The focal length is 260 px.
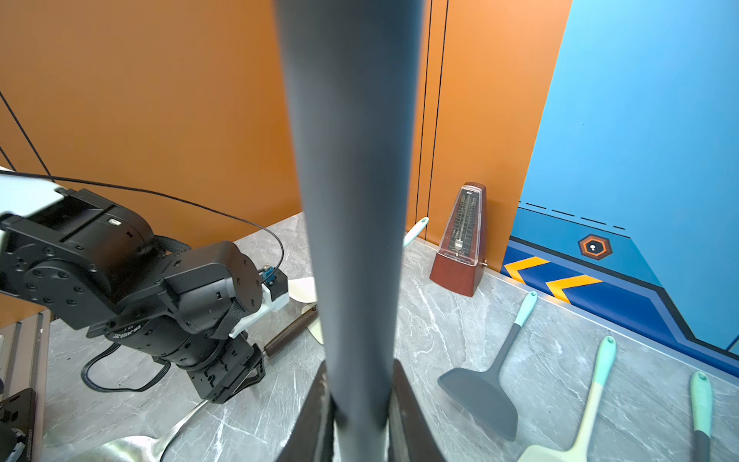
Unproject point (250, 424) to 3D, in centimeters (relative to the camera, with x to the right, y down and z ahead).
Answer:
(-14.7, 24.8, 34.4)

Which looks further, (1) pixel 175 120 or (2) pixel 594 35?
(1) pixel 175 120

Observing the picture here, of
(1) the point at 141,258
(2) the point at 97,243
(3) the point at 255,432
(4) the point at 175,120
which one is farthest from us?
(4) the point at 175,120

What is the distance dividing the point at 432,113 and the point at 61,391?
2.628 ft

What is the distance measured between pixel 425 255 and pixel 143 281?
54.8 centimetres

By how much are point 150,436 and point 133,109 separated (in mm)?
559

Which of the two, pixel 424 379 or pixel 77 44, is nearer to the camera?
pixel 424 379

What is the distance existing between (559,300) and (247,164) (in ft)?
2.688

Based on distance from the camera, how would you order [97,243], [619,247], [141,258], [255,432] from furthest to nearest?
1. [619,247]
2. [255,432]
3. [141,258]
4. [97,243]

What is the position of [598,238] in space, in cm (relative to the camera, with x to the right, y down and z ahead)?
(42.7, 2.2, 46.5)

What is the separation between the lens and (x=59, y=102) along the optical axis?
466 millimetres

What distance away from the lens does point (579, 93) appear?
41.5cm

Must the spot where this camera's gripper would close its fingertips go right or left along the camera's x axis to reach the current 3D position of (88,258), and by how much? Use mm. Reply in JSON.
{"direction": "left", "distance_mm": 198}

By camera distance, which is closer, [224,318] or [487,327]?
[224,318]

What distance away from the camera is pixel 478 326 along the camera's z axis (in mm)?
466

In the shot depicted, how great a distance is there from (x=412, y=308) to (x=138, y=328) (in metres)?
0.410

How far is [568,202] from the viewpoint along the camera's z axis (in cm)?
47.7

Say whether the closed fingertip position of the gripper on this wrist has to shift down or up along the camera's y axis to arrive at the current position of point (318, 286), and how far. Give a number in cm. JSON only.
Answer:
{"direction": "up", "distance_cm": 3.7}

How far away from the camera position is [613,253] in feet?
1.498

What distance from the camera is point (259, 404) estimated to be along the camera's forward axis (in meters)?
0.365

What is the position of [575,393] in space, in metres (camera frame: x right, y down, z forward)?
(0.304, 0.223, 0.367)

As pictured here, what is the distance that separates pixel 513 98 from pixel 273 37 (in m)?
0.611

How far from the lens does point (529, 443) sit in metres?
0.321

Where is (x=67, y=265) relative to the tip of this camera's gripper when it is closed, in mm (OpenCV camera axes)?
(-206, -24, 86)

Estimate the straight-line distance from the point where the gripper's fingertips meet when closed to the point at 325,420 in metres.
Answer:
0.023

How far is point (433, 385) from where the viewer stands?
38.3 cm

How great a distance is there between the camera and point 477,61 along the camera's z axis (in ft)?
1.621
